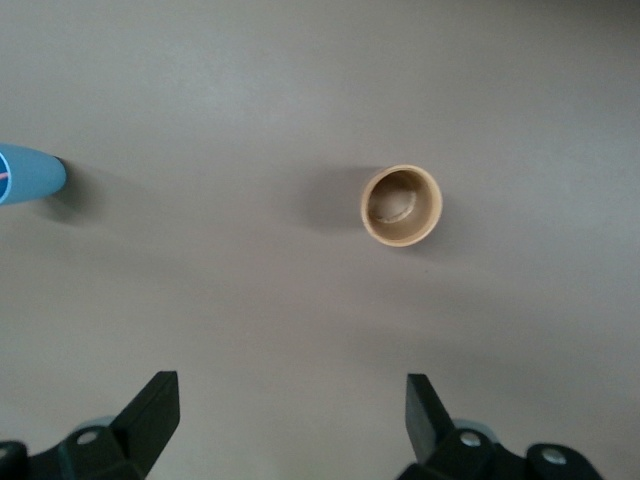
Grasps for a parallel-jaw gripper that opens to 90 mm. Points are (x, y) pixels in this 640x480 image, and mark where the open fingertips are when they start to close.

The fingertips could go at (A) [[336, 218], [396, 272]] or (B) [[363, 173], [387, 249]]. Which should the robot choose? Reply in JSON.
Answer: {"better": "B", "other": "slips"}

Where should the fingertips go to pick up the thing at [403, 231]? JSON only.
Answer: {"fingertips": [[377, 164], [442, 214]]}

